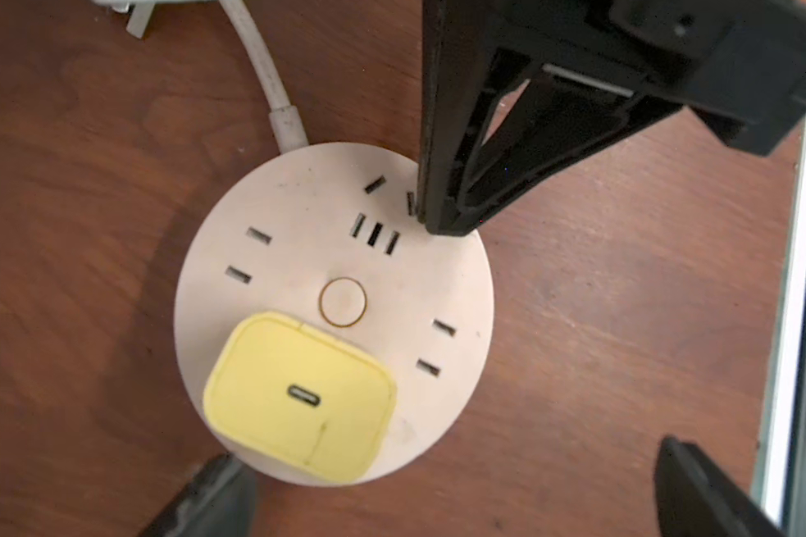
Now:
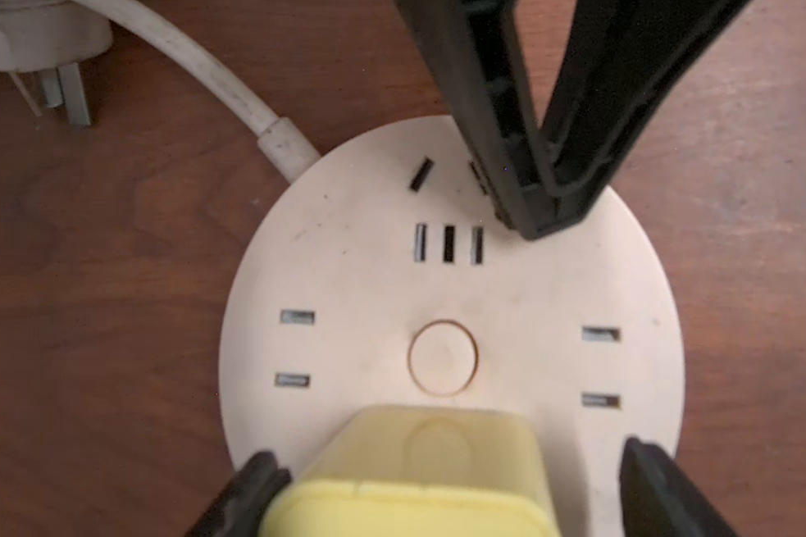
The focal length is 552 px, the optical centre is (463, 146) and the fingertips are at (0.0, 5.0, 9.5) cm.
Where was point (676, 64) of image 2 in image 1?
[553, 165]
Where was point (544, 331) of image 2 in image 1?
[410, 312]
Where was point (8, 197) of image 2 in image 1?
[48, 57]
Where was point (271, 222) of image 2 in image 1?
[267, 168]
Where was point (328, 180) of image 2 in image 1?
[314, 160]
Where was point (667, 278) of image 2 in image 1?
[493, 315]
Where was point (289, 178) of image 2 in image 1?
[284, 147]
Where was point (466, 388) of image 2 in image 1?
[350, 326]
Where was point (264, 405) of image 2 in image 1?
[211, 283]
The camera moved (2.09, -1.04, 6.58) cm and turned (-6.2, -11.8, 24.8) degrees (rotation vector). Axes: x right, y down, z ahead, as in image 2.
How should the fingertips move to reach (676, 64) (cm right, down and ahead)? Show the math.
Same point in image 1: (553, 165)
Lens distortion: small, but non-square pixels can throw off triangulation
Depth ≈ 9.2 cm
Right of the camera = (x - centre x) * depth / focal length = (676 - 463) * 9.2 / 552 = 3.5 cm
Down from the camera = (y - centre y) * depth / focal length = (64 - 146) * 9.2 / 552 = -1.4 cm
Offset = (right, down, depth) - fingertips = (3.5, -1.4, 9.2) - (0.0, 5.0, 9.5) = (3.5, -6.4, -0.3) cm
Between the fingers? no
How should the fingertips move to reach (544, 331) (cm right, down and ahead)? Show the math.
Same point in image 1: (410, 312)
Lens distortion: small
With the camera's turn undone = (410, 312) rotated by (6.2, 11.8, -24.8) degrees = (582, 235)
Disparity in y = 235 - 331 = -96 px
Pixels from centre = 235 - 146 = 89 px
Depth = (focal length * move down - pixels from centre * move ahead) / disparity = (552 * (-1.04) - 89 * 6.58) / (-96) = (-574.08 - 585.62) / (-96) = -1159.7 / (-96) = 12.1 cm
Right of the camera ≈ 1.8 cm
Down from the camera ≈ 3.8 cm
Offset = (right, down, depth) - fingertips = (1.8, 3.8, 12.1) - (0.0, 5.0, 9.5) = (1.8, -1.2, 2.6) cm
Between the fingers? no
